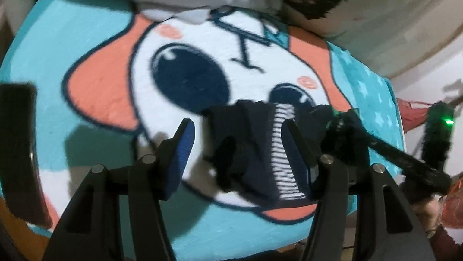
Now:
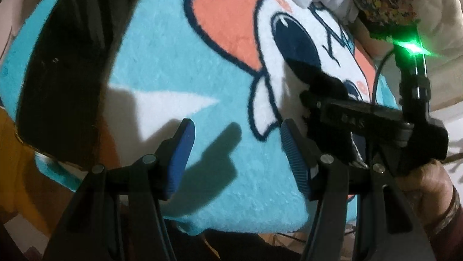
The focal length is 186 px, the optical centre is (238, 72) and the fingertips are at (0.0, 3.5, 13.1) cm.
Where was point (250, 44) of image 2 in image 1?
[123, 103]
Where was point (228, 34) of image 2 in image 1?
[100, 103]
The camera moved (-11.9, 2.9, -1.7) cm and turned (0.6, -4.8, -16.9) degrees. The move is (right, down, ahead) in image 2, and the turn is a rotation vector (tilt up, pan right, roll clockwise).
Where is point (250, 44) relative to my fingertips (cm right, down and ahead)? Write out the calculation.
Match in image 1: (123, 103)
Lens distortion: too large to triangulate
Depth by eye ≈ 19.1 cm
Right of the camera = (x - centre x) · depth / focal length = (250 - 238) · 19.1 / 186 = 1.2 cm
Down from the camera = (y - centre y) · depth / focal length = (44 - 72) · 19.1 / 186 = -2.9 cm
Offset = (right, down, depth) - fingertips = (1.2, -2.9, 19.1) - (0.0, 3.5, 13.1) = (1.2, -6.4, 6.0) cm
Is that point where the fingertips would close? no
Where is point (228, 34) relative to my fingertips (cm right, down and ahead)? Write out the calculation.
Match in image 1: (100, 103)
Lens distortion: too large to triangulate
Depth by eye ≈ 17.8 cm
Right of the camera = (x - centre x) · depth / focal length = (228 - 238) · 17.8 / 186 = -1.0 cm
Down from the camera = (y - centre y) · depth / focal length = (34 - 72) · 17.8 / 186 = -3.6 cm
Offset = (right, down, depth) - fingertips = (-1.0, -3.6, 17.8) - (0.0, 3.5, 13.1) = (-1.0, -7.1, 4.7) cm
Is that point where the fingertips would close? no
